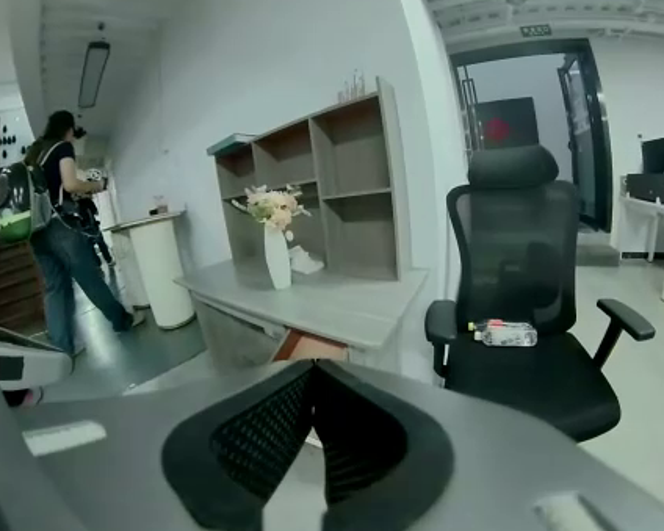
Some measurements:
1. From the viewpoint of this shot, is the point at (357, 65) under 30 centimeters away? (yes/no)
No.
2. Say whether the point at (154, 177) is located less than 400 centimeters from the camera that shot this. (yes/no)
Yes.
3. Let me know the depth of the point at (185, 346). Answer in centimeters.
~118.7 centimeters.
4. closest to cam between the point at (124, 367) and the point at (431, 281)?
The point at (431, 281).
